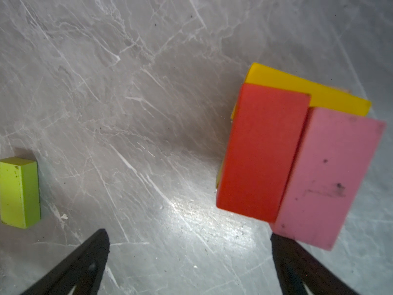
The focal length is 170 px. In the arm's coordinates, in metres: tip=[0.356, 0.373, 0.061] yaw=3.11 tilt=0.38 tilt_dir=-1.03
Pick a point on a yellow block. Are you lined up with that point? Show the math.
Yellow block: pixel (316, 97)
Going straight down, the gripper lands at: (199, 200)
Offset right in the picture ≈ 0.064 m
Offset up in the picture ≈ 0.073 m
Picture right, in the arm's axes = (cos(yaw), sin(yaw)) = (cos(3.11), sin(3.11)) = (-1.000, 0.032)
Picture up, in the arm's axes = (-sin(yaw), cos(yaw)) = (-0.032, -1.000)
Move = offset right × picture right + offset up × picture up = 0.064 × (-1.000, 0.032) + 0.073 × (-0.032, -1.000) = (-0.066, -0.071) m
New position = tip + move = (0.356, 0.373) + (-0.066, -0.071) = (0.290, 0.302) m
Length of the move = √((-0.066)² + (-0.071)²) = 0.097 m
Lined up (within 0.02 m)? 0.097 ≥ 0.02, so no
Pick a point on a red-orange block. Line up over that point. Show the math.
Red-orange block: pixel (263, 173)
Going straight down, the gripper lands at: (199, 200)
Offset right in the picture ≈ 0.037 m
Offset up in the picture ≈ 0.038 m
Picture right, in the arm's axes = (cos(yaw), sin(yaw)) = (cos(3.11), sin(3.11)) = (-1.000, 0.032)
Picture up, in the arm's axes = (-sin(yaw), cos(yaw)) = (-0.032, -1.000)
Move = offset right × picture right + offset up × picture up = 0.037 × (-1.000, 0.032) + 0.038 × (-0.032, -1.000) = (-0.038, -0.037) m
New position = tip + move = (0.356, 0.373) + (-0.038, -0.037) = (0.318, 0.336) m
Length of the move = √((-0.038)² + (-0.037)²) = 0.053 m
Lined up before the move (within 0.02 m)? 0.053 ≥ 0.02, so no
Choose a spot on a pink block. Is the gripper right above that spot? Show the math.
Pink block: pixel (326, 176)
Going straight down, the gripper lands at: (199, 200)
Offset right in the picture ≈ 0.065 m
Offset up in the picture ≈ 0.039 m
Picture right, in the arm's axes = (cos(yaw), sin(yaw)) = (cos(3.11), sin(3.11)) = (-1.000, 0.032)
Picture up, in the arm's axes = (-sin(yaw), cos(yaw)) = (-0.032, -1.000)
Move = offset right × picture right + offset up × picture up = 0.065 × (-1.000, 0.032) + 0.039 × (-0.032, -1.000) = (-0.066, -0.037) m
New position = tip + move = (0.356, 0.373) + (-0.066, -0.037) = (0.290, 0.336) m
Length of the move = √((-0.066)² + (-0.037)²) = 0.076 m
Lined up (within 0.02 m)? 0.076 ≥ 0.02, so no
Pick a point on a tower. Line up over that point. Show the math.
Tower: pixel (277, 142)
Going straight down, the gripper lands at: (199, 200)
Offset right in the picture ≈ 0.042 m
Offset up in the picture ≈ 0.052 m
Picture right, in the arm's axes = (cos(yaw), sin(yaw)) = (cos(3.11), sin(3.11)) = (-1.000, 0.032)
Picture up, in the arm's axes = (-sin(yaw), cos(yaw)) = (-0.032, -1.000)
Move = offset right × picture right + offset up × picture up = 0.042 × (-1.000, 0.032) + 0.052 × (-0.032, -1.000) = (-0.044, -0.051) m
New position = tip + move = (0.356, 0.373) + (-0.044, -0.051) = (0.312, 0.322) m
Length of the move = √((-0.044)² + (-0.051)²) = 0.067 m
Lined up before the move (within 0.02 m)? 0.067 ≥ 0.02, so no
